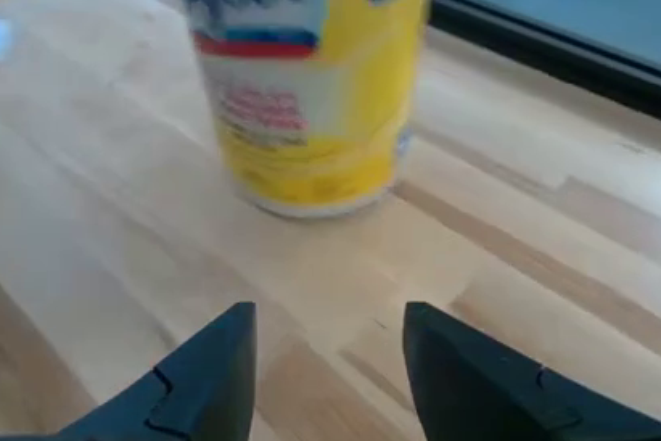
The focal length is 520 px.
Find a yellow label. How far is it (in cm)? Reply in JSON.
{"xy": [307, 13], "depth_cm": 17.9}
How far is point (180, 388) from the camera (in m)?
0.07
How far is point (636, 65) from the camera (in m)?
0.30
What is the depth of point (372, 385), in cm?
22.6
